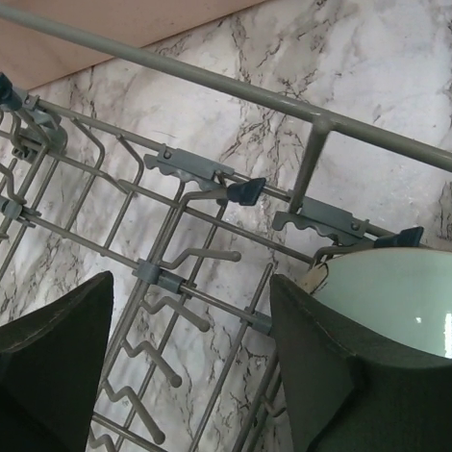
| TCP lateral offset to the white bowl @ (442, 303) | 0.08 meters to the right. |
